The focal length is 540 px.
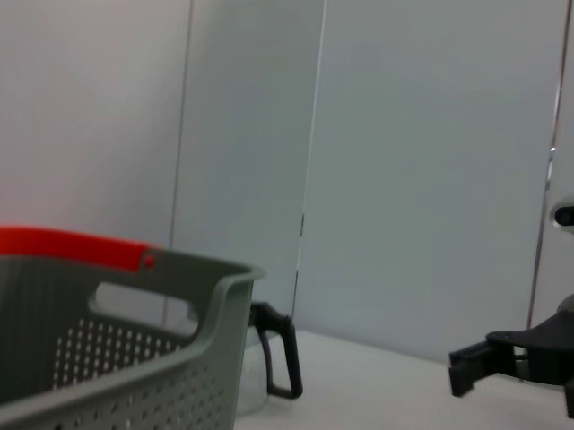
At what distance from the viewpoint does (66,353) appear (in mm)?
465

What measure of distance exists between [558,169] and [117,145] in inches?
24.61

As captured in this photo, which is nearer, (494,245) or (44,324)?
(44,324)

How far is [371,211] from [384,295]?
14.4cm

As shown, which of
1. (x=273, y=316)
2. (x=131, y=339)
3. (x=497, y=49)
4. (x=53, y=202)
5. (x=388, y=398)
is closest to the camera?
(x=131, y=339)

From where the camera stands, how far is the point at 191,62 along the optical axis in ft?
2.13

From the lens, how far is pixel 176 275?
42.1 cm

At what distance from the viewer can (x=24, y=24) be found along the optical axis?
0.46 metres

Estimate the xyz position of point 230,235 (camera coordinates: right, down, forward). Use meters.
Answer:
(-0.073, 0.023, 0.770)

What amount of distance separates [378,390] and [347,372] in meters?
0.07

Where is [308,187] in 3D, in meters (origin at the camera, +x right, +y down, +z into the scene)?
(0.050, -0.057, 0.990)

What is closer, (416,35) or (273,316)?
(273,316)

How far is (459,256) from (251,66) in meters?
0.44

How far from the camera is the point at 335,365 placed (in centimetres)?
80.5

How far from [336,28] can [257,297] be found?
48.8 centimetres

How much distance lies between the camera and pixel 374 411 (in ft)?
2.14

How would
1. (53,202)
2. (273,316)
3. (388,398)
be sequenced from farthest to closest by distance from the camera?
(388,398) > (273,316) > (53,202)

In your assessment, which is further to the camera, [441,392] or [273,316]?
[441,392]

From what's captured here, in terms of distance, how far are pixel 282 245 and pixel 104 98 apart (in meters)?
0.46

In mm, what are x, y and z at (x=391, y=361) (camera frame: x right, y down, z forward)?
(172, 225, 863)

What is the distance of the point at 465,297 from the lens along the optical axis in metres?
0.87

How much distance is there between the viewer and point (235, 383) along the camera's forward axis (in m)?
0.35

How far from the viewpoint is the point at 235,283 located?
1.048ft
